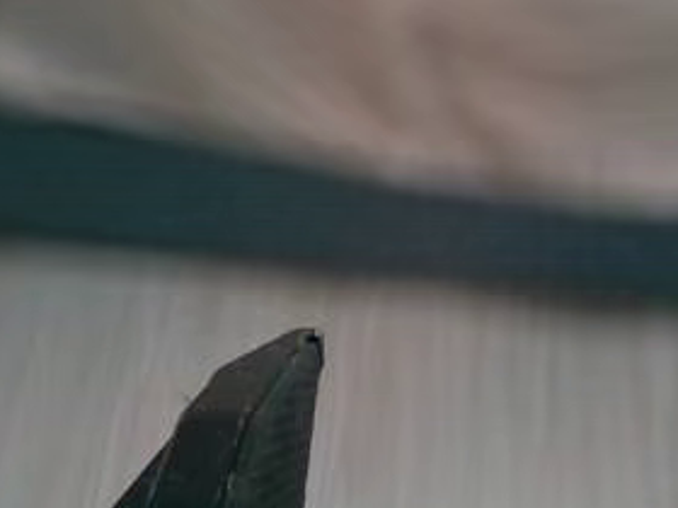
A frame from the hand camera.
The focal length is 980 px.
pixel column 647, row 351 depth estimate:
0.958 meters
pixel column 69, row 61 depth estimate:
0.772 meters
depth of pixel column 73, row 335:
0.938 meters
pixel column 78, row 472 depth (from camera):
0.847 meters
pixel column 439, row 443 distance from viewpoint:
0.877 meters
pixel column 463, row 504 camera distance:
0.840 meters
pixel column 400, row 129 range from camera:
0.787 meters
